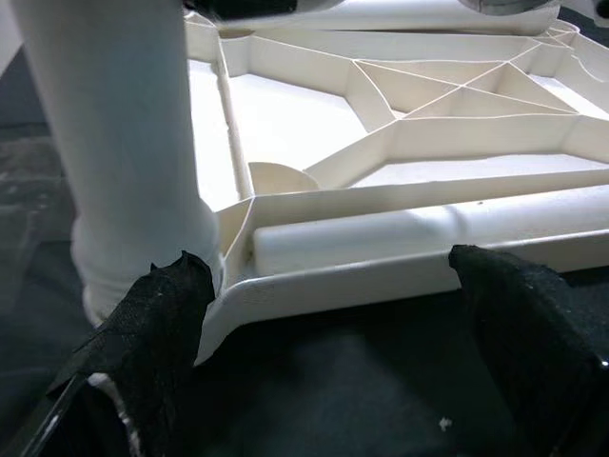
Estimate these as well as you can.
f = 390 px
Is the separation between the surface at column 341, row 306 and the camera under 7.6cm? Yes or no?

No

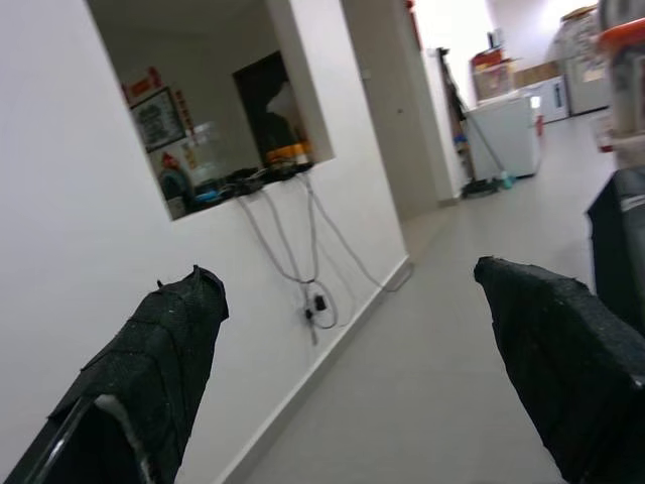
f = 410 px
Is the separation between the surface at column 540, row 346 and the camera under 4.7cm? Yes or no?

No

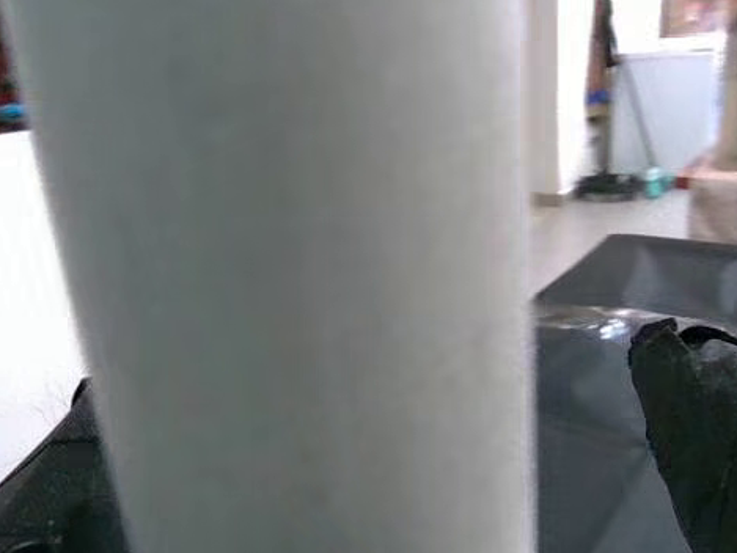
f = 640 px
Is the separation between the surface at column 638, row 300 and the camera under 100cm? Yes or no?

Yes

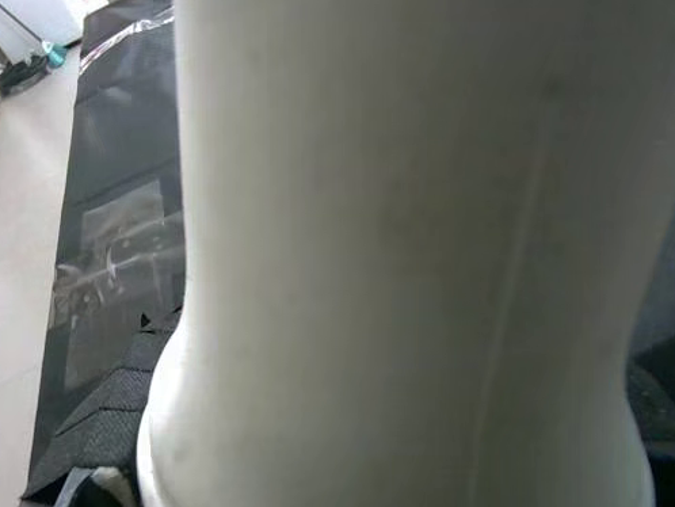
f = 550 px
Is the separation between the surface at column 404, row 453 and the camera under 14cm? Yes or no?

Yes

